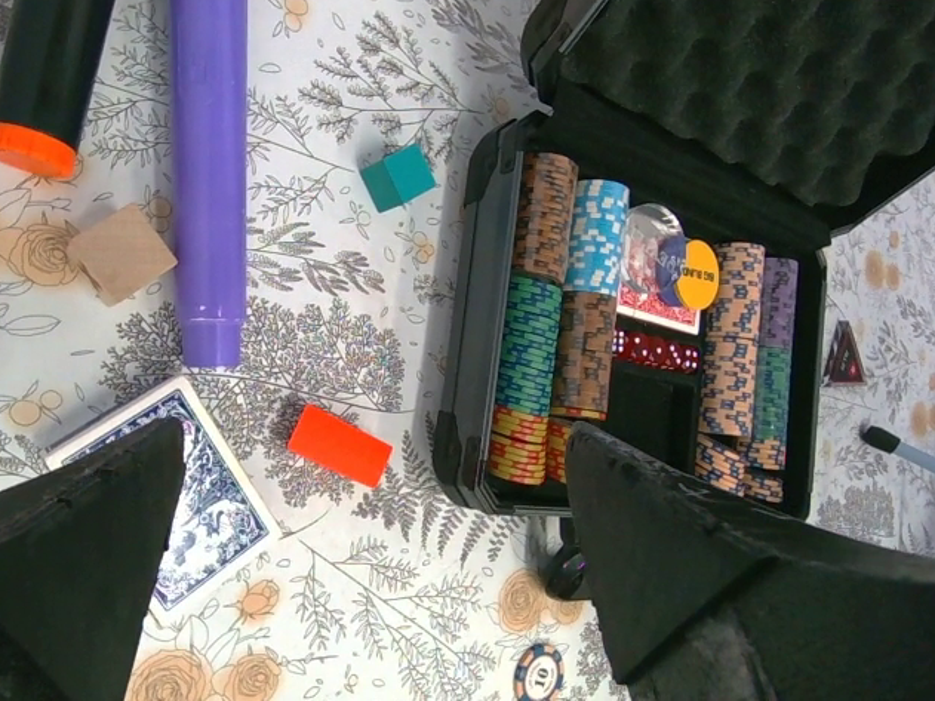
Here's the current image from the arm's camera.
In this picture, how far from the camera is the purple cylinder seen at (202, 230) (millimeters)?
272 mm

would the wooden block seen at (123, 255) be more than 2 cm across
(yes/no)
Yes

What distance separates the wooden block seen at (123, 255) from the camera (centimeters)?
25.4 cm

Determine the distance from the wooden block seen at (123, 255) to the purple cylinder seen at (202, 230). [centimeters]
3.5 cm

